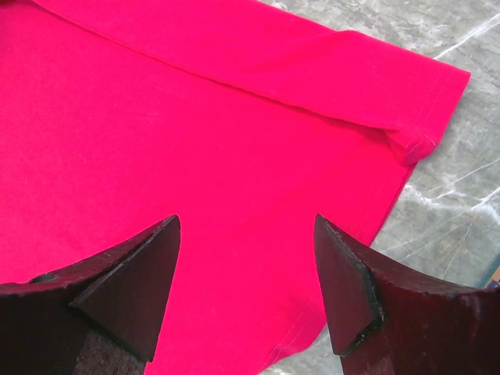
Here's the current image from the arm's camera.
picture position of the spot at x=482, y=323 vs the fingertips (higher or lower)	lower
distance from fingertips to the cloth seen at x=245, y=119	145 mm
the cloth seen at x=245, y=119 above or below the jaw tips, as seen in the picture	above
